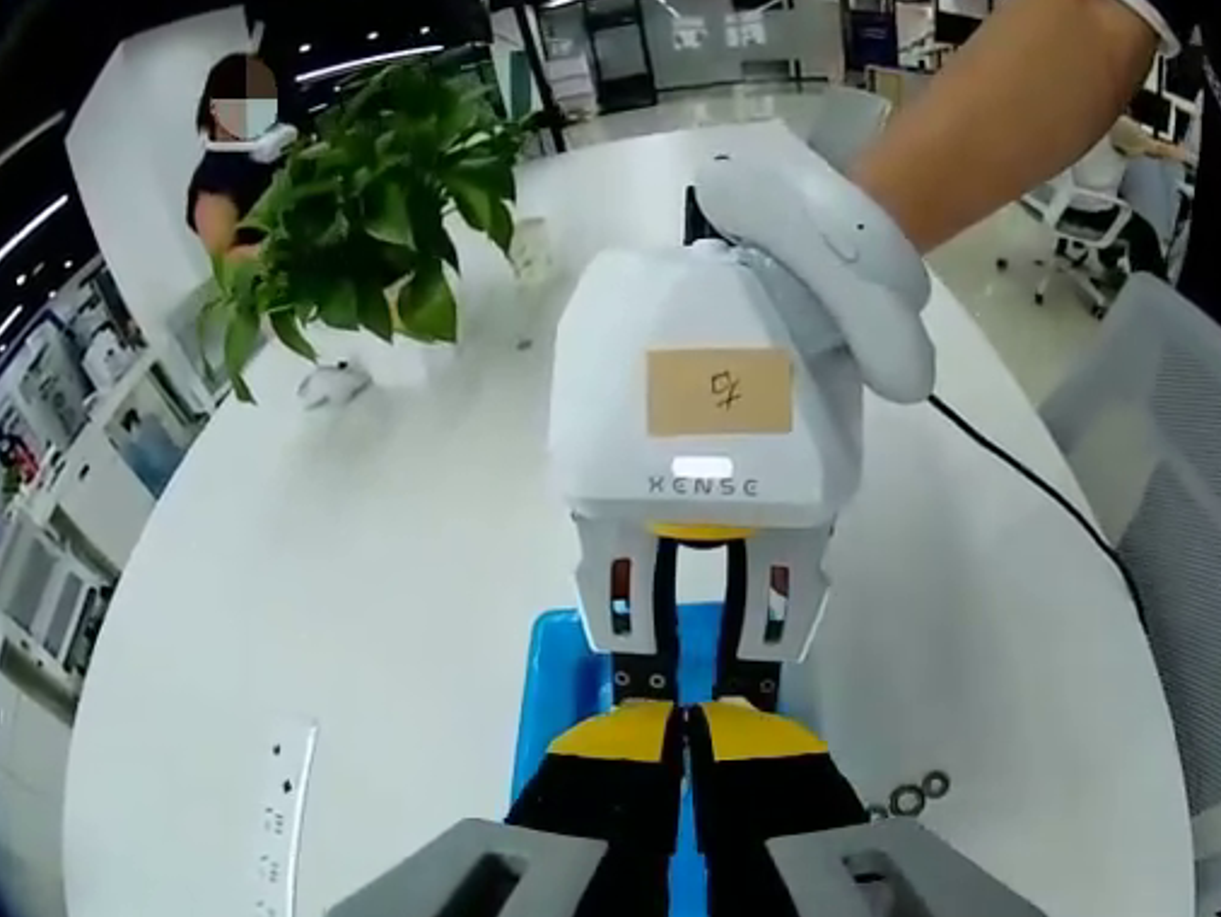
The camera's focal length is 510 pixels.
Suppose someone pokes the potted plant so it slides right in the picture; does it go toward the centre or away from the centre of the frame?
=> toward the centre
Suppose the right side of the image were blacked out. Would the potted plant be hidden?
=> no
